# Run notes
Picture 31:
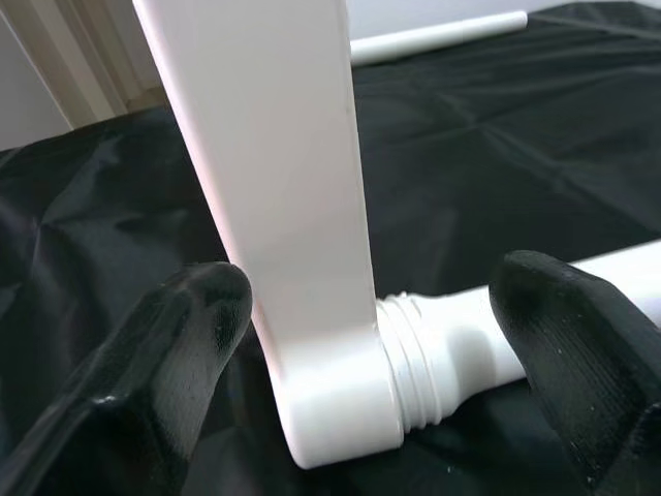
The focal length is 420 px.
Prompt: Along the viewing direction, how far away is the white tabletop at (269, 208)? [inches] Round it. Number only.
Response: 4

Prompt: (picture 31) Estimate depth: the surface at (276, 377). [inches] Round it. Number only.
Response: 5

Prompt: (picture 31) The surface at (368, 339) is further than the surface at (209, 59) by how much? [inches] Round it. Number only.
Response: 2

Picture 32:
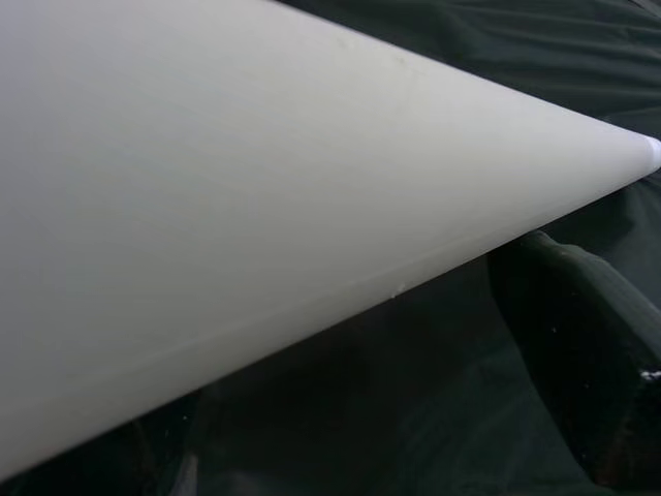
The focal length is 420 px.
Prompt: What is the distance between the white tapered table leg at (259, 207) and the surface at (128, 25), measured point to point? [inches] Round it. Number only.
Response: 1

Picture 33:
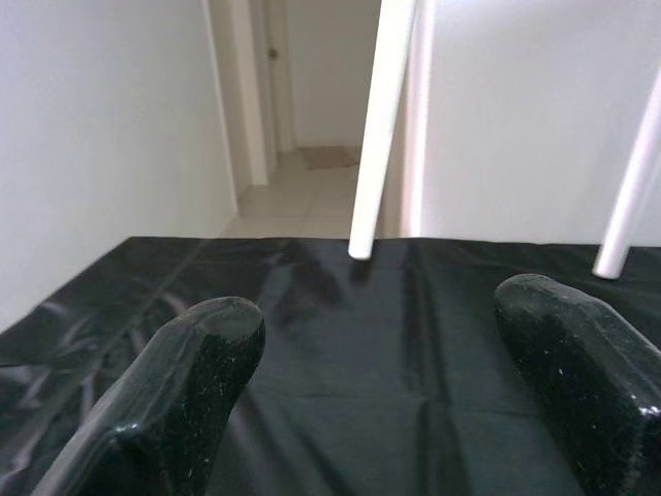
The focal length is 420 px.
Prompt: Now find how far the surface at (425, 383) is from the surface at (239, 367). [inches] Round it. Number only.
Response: 13

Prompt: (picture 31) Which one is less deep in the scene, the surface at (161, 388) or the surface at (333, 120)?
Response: surface at (161, 388)

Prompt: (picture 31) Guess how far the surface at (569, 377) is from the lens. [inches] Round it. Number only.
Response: 3

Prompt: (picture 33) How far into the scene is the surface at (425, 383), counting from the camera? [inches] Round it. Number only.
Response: 15

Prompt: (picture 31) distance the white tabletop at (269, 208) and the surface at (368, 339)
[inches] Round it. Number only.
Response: 2

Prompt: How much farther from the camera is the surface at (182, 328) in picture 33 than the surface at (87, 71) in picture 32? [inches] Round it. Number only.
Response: 1

